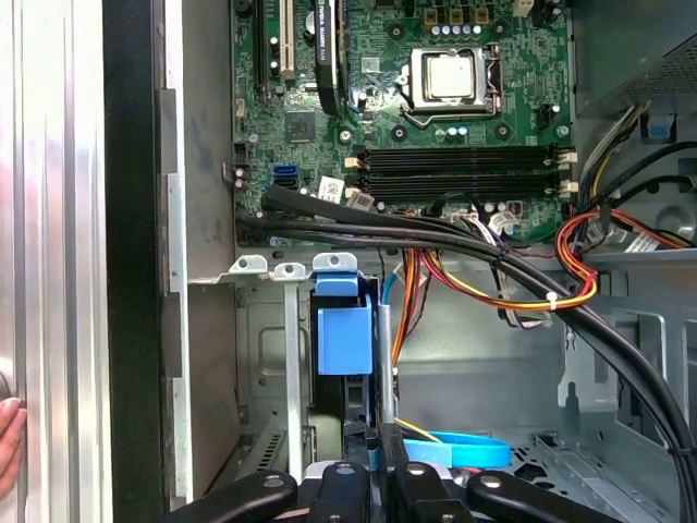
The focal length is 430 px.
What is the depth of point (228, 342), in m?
0.301
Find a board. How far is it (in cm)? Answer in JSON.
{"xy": [286, 131], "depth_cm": 31.3}
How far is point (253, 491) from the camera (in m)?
0.099
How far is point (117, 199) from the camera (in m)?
0.154
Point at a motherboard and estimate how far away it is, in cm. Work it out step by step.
Position in the image: (381, 106)
Edge pixels: (233, 120), (571, 120)
Size in the image = 571 - 233 = 338 px
True size ≈ 24.7 cm
Depth = focal length · true size / size in the image = 430 · 24.7 / 338 = 31.4 cm
